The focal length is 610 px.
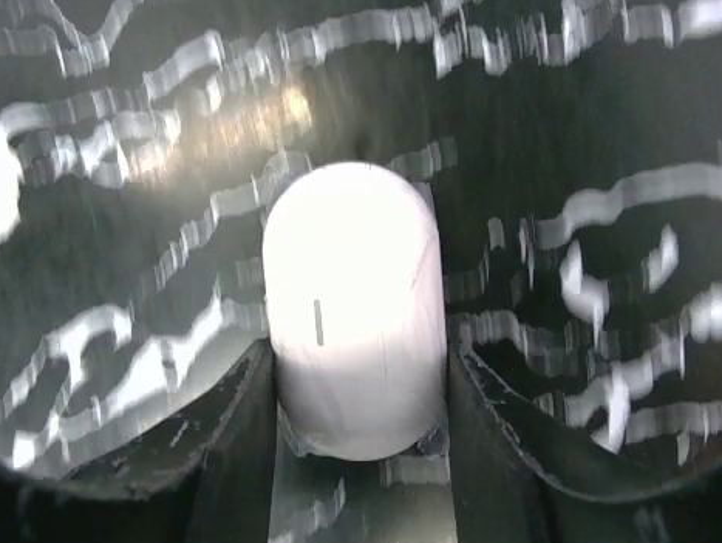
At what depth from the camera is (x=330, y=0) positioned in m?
0.147

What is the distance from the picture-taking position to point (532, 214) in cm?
14.8

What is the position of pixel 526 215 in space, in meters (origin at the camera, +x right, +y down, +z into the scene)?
(0.041, -0.014, 0.149)

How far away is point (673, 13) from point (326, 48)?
0.273ft

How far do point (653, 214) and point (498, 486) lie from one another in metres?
0.088

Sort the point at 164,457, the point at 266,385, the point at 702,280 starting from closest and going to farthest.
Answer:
the point at 164,457 → the point at 266,385 → the point at 702,280

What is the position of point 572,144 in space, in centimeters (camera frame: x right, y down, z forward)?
(5.2, -3.1, 14.6)

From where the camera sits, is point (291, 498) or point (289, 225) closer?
point (289, 225)

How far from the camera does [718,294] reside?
0.147 m

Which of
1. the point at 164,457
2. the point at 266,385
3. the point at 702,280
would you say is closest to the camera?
the point at 164,457

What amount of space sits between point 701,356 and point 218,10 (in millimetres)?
147

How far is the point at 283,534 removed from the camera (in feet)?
0.526

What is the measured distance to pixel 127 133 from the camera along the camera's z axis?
15.3cm

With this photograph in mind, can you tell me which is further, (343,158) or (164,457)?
(343,158)

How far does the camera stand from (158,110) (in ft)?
0.497

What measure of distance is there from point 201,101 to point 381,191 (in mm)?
54

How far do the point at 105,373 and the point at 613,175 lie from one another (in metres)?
0.138

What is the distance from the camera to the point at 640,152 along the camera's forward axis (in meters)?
0.145

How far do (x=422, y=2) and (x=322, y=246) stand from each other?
6.6 centimetres

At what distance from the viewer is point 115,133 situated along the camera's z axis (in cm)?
15.3

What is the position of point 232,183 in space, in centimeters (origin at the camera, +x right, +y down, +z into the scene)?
(-3.2, -2.2, 15.2)

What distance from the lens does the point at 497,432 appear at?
9.3cm
